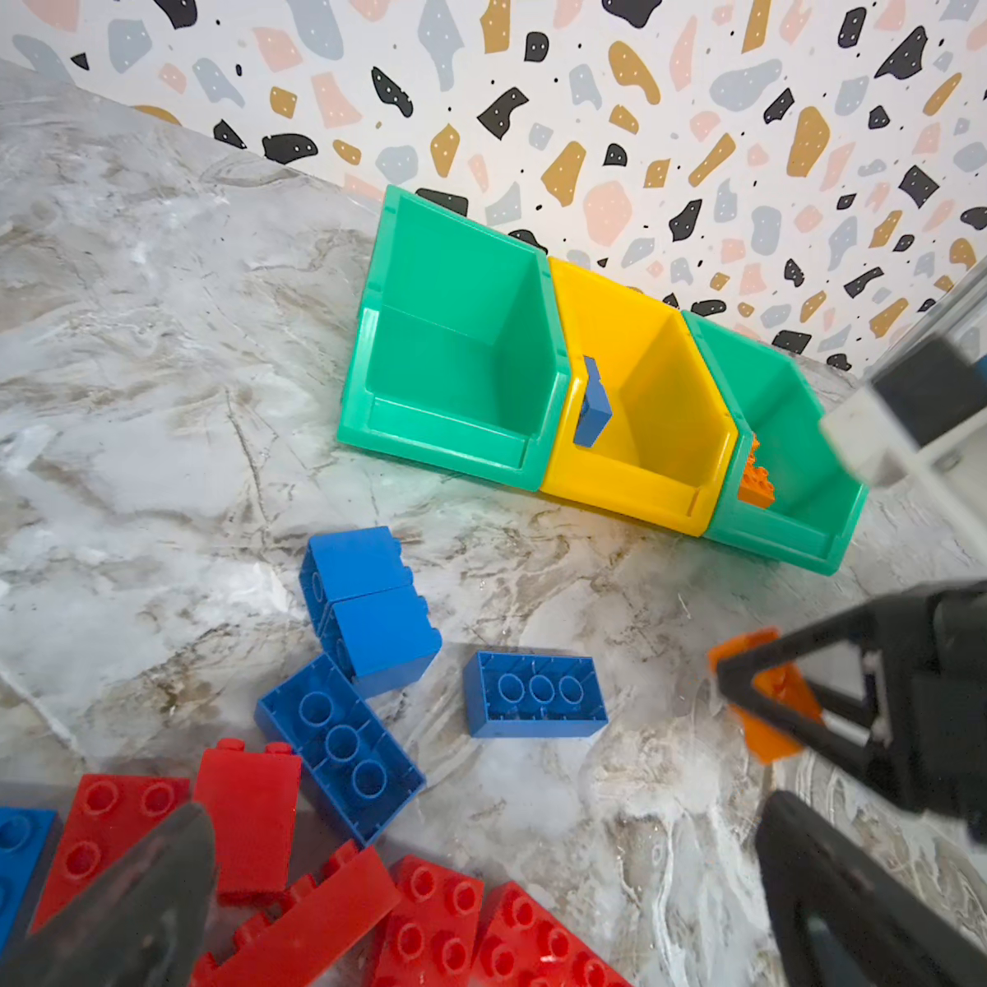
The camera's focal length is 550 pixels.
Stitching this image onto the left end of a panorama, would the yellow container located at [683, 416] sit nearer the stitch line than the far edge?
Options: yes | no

yes

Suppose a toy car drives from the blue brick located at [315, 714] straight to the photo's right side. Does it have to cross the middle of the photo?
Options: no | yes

yes

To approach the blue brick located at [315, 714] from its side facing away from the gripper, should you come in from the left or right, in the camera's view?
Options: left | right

left

